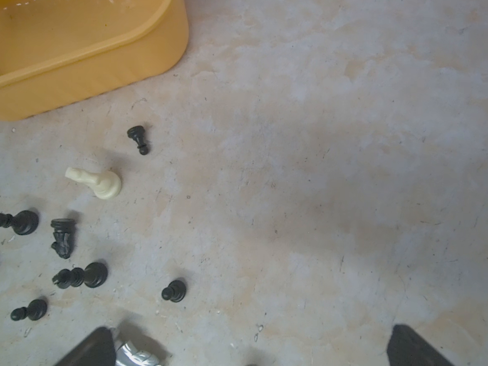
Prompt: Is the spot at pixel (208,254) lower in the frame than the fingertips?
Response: no

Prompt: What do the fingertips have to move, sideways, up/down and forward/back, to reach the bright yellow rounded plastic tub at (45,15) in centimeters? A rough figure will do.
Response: 23 cm left, 9 cm up, 28 cm forward

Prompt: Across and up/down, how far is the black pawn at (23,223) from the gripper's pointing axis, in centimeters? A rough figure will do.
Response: 20 cm left, 6 cm down

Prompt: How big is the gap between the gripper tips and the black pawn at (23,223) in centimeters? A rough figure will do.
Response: about 25 cm

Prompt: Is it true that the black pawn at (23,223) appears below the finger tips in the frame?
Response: no

